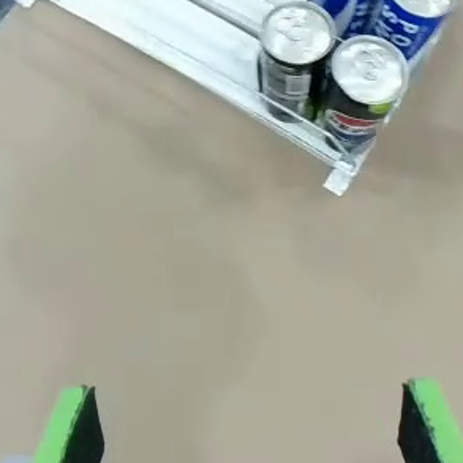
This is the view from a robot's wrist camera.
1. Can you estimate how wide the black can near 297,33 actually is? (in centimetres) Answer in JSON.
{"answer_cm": 4.7}
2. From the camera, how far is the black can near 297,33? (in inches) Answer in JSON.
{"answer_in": 15.0}
